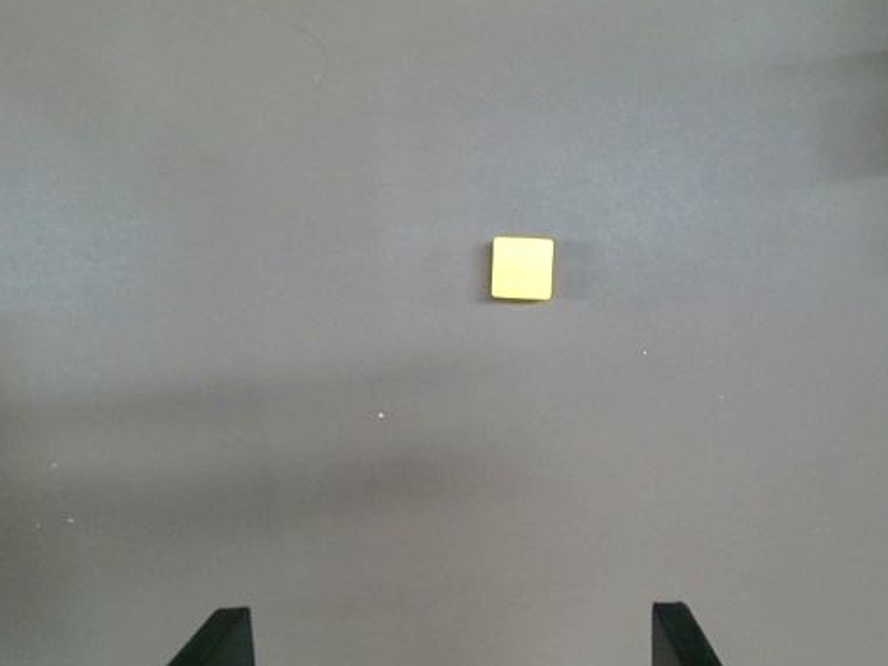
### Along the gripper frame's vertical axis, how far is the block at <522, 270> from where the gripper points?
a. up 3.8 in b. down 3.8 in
a

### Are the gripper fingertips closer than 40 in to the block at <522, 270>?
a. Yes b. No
a

